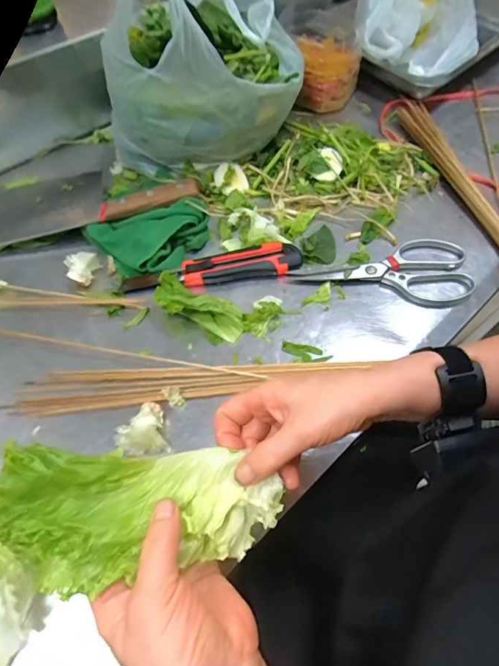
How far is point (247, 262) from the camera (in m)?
0.495
